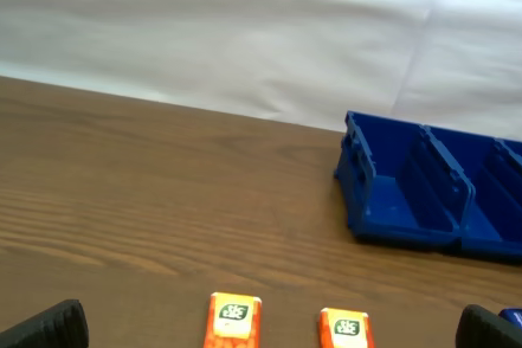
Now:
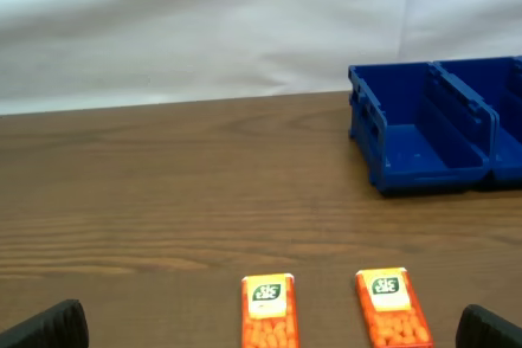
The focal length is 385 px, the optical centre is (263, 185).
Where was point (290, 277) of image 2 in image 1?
[258, 301]
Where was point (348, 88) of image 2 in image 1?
[341, 130]
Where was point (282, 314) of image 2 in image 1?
[245, 336]
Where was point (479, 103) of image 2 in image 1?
[460, 174]
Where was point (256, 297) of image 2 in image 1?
[222, 315]
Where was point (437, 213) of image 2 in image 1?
[403, 267]
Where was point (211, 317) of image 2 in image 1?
[173, 326]
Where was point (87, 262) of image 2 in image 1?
[55, 245]
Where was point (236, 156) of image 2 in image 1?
[223, 171]
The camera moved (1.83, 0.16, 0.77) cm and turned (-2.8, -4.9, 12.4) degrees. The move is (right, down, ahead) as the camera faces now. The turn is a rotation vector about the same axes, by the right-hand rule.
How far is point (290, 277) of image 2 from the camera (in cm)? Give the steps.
Match in image 1: (258, 301)
Lens distortion: small
Corrected for the turn = (258, 301) rotated by (2.8, 4.9, -12.4) degrees = (313, 276)
Shift in x = 313 - 290 = 23 px
Pixels from centre = 313 - 263 = 50 px
Depth = (focal length × move right - pixels from centre × move ahead) / shift = (385 × 1.83 - 50 × 0.77) / 23 = (704.55 - 38.5) / 23 = 666.05 / 23 = 29.0 cm
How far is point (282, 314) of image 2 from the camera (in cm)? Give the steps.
Match in image 1: (245, 336)
Lens distortion: small
Corrected for the turn = (245, 336) rotated by (2.8, 4.9, -12.4) degrees = (308, 312)
Shift in x = 308 - 282 = 26 px
Pixels from centre = 308 - 263 = 45 px
Depth = (focal length × move right - pixels from centre × move ahead) / shift = (385 × 1.83 - 45 × 0.77) / 26 = (704.55 - 34.65) / 26 = 669.9 / 26 = 25.8 cm
